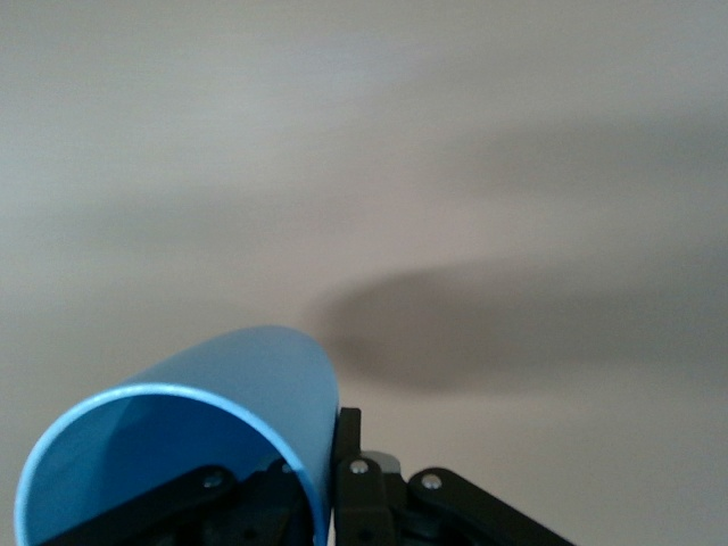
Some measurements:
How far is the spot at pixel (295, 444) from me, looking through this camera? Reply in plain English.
It's roughly 0.107 metres from the lens.
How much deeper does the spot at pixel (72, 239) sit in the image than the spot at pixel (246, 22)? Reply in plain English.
Something like 0.061 metres.
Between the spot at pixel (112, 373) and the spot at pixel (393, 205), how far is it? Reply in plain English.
About 0.228 metres.
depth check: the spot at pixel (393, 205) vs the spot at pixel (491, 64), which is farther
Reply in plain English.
The spot at pixel (393, 205) is more distant.
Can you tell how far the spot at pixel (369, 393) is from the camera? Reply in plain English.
Its depth is about 0.265 metres.
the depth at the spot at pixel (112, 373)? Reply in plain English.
That's 0.300 metres.
